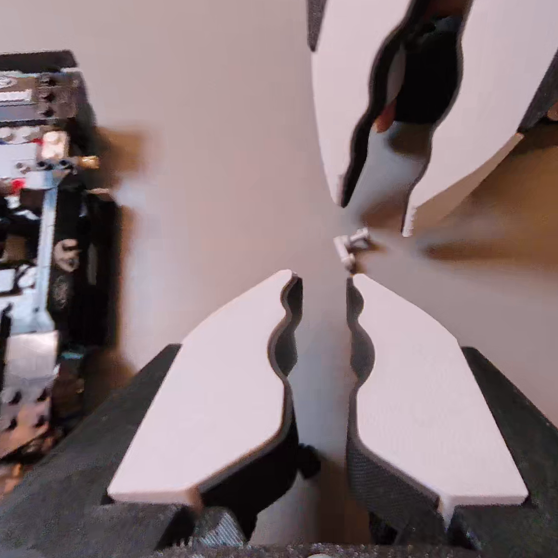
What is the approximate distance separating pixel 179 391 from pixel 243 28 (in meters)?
0.214

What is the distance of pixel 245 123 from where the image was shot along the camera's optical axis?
8.08 inches

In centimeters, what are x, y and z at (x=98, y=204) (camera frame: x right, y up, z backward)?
(-7.5, 3.0, -18.3)

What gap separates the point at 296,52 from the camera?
0.722 ft

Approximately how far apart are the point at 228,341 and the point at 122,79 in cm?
18.0

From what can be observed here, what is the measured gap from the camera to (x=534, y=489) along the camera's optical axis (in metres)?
0.057

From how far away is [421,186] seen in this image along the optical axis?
14.0cm

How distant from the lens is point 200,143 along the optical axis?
0.202 metres

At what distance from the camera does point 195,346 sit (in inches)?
3.74

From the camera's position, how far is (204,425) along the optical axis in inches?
2.91

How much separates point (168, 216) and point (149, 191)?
17 millimetres

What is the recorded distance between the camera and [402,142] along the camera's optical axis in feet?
0.639

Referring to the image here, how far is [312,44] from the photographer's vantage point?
14.1 centimetres

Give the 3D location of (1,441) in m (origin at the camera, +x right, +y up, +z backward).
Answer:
(-0.084, -0.051, -0.131)

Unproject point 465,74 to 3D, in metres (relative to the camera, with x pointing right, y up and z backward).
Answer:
(0.057, 0.062, -0.119)
